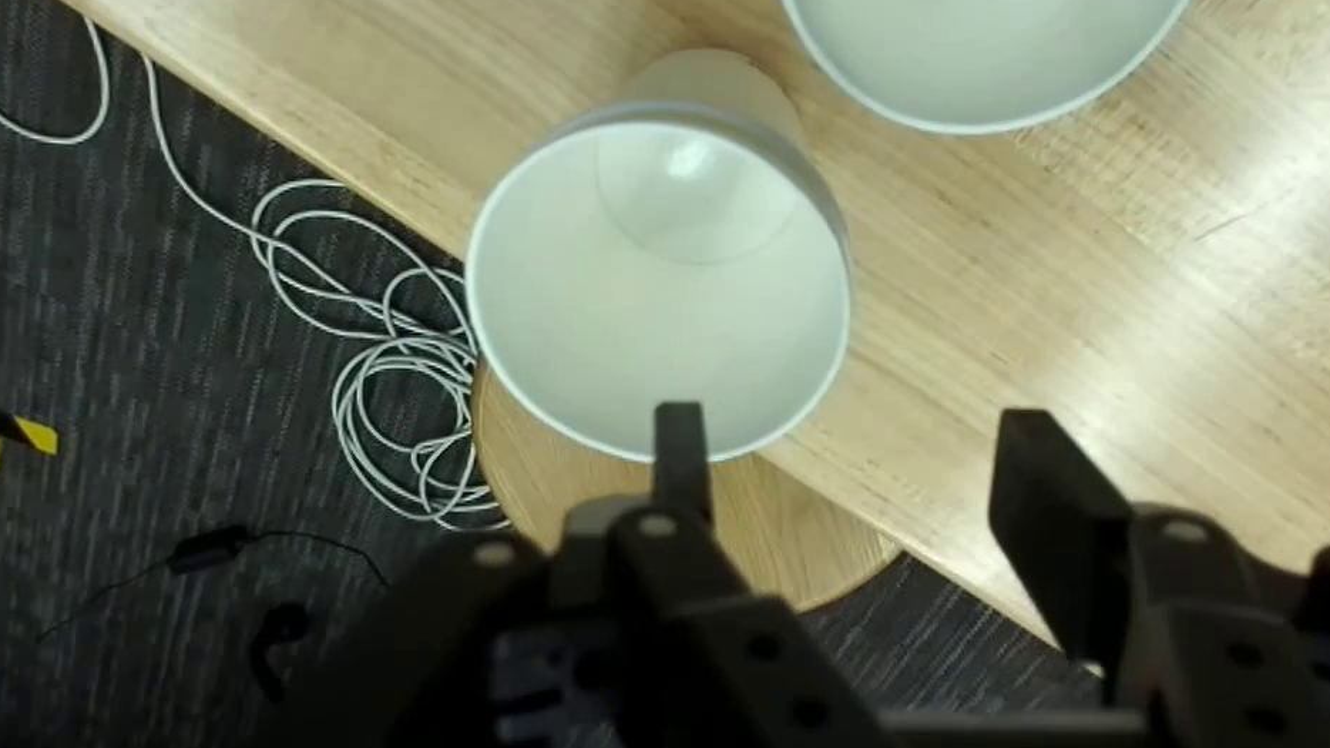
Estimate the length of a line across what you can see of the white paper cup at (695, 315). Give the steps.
Real span ≈ 7.7 cm
Opposite edges: (564, 125), (779, 435)
Apparent span = √((779 - 564)² + (435 - 125)²) = 377 px
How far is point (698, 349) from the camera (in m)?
0.245
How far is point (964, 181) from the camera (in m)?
0.294
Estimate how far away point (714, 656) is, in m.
0.093
